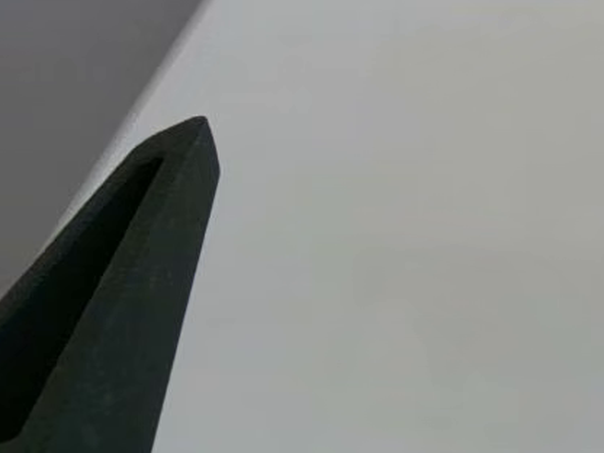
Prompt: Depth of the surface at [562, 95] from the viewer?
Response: 51.6 cm.

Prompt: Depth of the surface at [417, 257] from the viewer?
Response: 43.2 cm.

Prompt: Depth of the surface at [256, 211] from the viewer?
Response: 46.9 cm.

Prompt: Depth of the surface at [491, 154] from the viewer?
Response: 48.2 cm.

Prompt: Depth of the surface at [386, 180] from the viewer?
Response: 47.5 cm.

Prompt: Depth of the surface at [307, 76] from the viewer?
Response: 55.5 cm.

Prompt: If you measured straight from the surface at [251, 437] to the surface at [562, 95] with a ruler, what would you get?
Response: 26.8 cm.

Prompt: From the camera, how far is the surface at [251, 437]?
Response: 37.1 cm.

